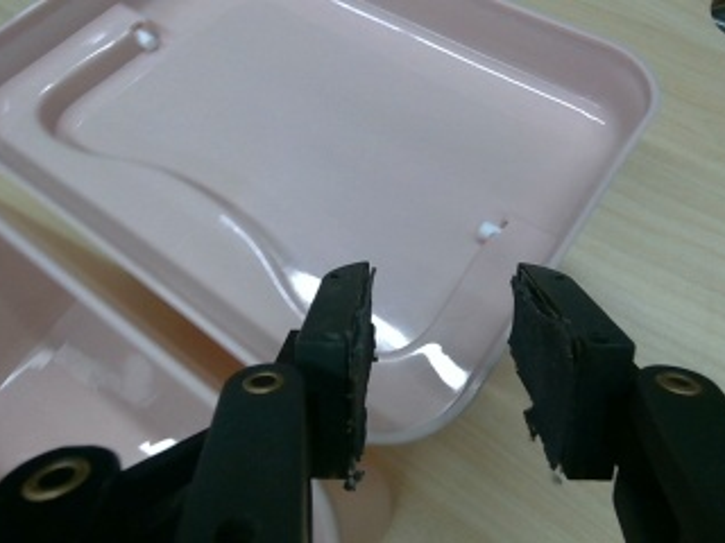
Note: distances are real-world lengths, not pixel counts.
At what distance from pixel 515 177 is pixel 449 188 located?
23mm

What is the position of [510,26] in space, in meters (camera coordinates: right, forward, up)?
(0.056, 0.181, 0.093)

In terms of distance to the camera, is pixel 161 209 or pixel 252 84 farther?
pixel 252 84

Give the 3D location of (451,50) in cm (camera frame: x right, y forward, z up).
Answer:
(3.7, 19.8, 9.0)

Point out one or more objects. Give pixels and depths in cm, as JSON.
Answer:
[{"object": "lid", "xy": [295, 148], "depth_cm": 18.9}]

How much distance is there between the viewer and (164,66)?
211mm

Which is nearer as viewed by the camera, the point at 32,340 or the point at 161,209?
the point at 161,209

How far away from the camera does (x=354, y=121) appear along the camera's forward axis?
19.2 centimetres

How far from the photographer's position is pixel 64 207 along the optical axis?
0.172m

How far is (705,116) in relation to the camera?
0.832ft

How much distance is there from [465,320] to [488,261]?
0.069 ft

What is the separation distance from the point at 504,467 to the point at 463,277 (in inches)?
4.38

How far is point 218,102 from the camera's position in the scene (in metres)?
0.201

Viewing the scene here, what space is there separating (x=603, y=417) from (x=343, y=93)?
0.534ft

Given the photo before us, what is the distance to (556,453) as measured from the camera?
76mm

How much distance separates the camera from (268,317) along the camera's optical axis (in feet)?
0.515

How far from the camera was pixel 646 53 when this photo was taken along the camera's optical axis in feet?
0.898

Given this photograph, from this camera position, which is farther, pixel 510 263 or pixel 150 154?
pixel 150 154
